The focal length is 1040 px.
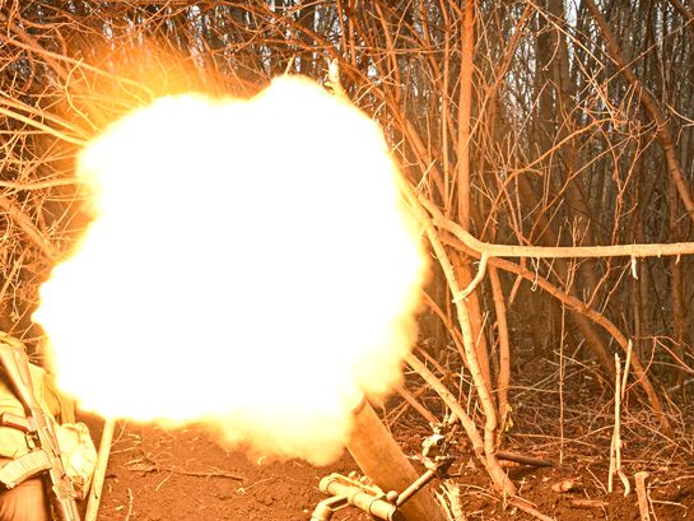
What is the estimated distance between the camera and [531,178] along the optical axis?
595 centimetres

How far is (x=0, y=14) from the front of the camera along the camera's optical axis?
4414 millimetres

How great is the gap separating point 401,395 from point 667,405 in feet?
4.72

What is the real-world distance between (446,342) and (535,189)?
105 cm

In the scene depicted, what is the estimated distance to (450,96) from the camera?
4.75m

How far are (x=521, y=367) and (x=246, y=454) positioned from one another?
6.61 ft

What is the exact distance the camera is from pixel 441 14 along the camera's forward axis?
4708 millimetres

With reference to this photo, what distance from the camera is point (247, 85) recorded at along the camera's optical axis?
502 cm

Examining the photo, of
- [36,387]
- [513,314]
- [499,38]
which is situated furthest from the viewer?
[513,314]

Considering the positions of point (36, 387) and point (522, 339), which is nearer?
point (36, 387)

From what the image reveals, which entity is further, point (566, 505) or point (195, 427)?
point (195, 427)

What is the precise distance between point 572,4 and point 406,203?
2641 mm

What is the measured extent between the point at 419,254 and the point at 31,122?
61.9 inches

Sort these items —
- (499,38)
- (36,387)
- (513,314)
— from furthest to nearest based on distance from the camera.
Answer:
(513,314) → (499,38) → (36,387)

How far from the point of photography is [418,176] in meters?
4.89

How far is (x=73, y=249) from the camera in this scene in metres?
5.32

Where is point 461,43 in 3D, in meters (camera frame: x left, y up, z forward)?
(-0.50, 0.92, 4.46)

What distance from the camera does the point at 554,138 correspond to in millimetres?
5736

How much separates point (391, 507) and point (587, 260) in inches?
142

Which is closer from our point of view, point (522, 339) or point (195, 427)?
point (195, 427)

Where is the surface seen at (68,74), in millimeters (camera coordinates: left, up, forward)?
(1086, 738, 4547)

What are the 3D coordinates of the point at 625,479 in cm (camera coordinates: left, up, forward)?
(-118, -94, 426)

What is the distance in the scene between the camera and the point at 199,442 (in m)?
5.74
